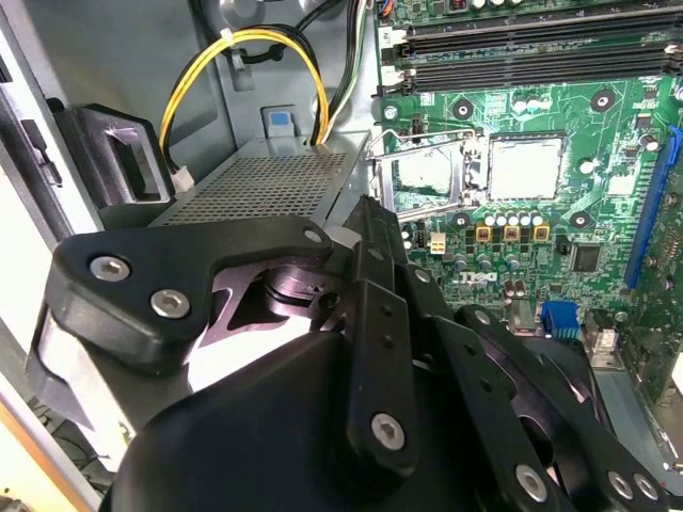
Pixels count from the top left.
1. Set the gripper width for the cpu at (x=525, y=166): how wide is it?
Options: 19 mm | 9 mm | 40 mm | 84 mm
40 mm
2. How far is the cpu at (x=525, y=166) from me, looking through this camera?
Options: 1182 mm | 549 mm | 255 mm
255 mm
